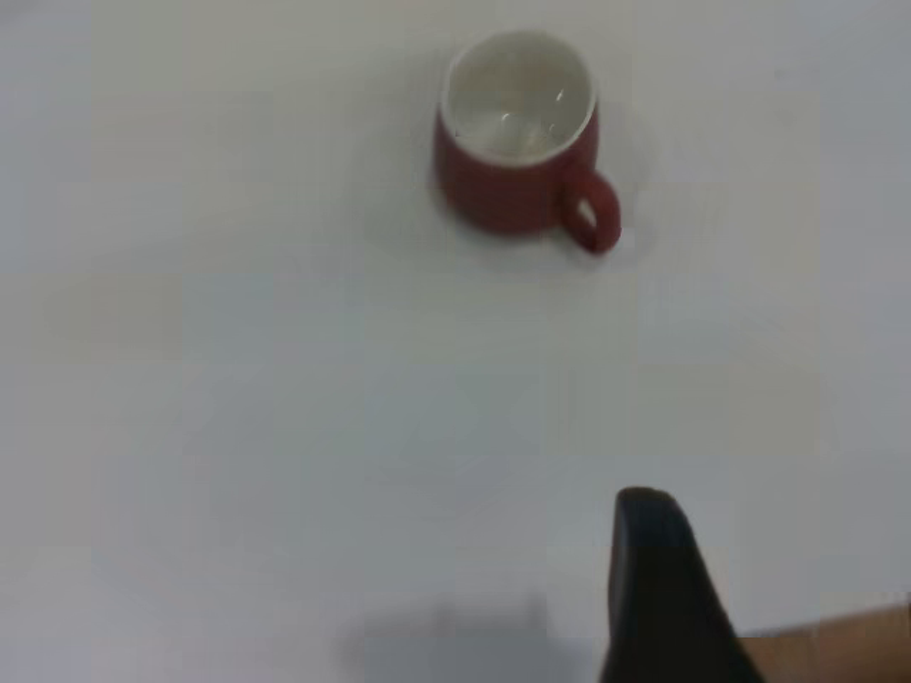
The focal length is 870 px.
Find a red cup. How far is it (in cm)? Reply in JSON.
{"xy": [517, 120], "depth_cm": 49.7}
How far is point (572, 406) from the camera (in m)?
0.475
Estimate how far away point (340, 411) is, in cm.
47.8
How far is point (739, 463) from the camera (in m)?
0.463
